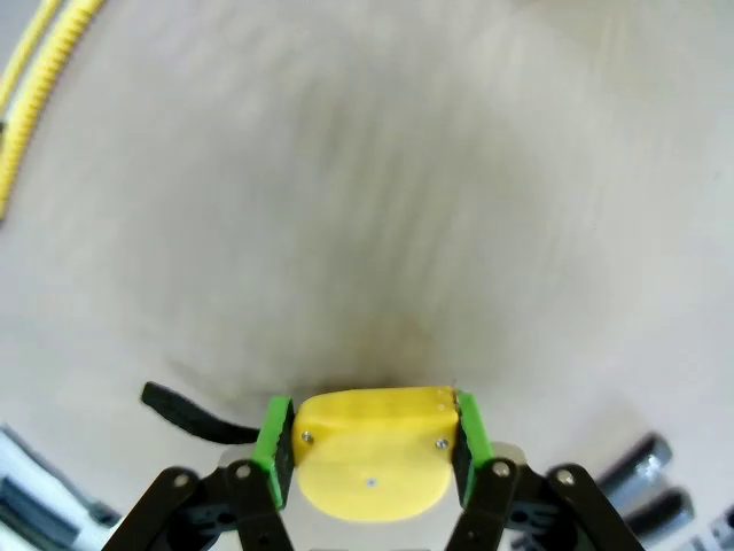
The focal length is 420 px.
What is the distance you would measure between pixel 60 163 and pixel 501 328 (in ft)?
0.617

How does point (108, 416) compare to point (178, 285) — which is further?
point (108, 416)

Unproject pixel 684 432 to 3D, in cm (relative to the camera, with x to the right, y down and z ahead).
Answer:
(20.5, 9.5, 20.1)

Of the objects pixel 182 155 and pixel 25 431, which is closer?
pixel 182 155

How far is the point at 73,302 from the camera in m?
0.150

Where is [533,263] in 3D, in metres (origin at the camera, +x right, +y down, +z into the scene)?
(0.063, -0.008, 0.149)

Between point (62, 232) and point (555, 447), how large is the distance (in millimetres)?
255

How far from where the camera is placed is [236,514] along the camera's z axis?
0.080m

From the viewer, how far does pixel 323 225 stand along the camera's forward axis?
14.1 centimetres

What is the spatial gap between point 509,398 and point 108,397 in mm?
192

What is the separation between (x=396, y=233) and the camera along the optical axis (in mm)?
143

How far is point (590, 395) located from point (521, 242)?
0.094 meters

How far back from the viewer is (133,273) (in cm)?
14.6

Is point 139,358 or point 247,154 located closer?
point 247,154

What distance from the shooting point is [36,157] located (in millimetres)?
123

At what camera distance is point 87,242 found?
0.139m

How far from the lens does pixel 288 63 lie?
11.7 centimetres

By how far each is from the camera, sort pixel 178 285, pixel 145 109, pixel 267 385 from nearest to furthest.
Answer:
pixel 145 109 < pixel 178 285 < pixel 267 385

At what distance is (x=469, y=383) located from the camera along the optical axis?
0.172 meters

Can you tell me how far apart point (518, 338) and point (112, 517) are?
281 mm

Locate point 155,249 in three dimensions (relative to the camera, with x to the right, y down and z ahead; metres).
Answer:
(-0.080, -0.013, 0.142)

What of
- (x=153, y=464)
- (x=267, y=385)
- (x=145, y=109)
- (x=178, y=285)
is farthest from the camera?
(x=153, y=464)

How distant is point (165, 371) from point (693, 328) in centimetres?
25.7
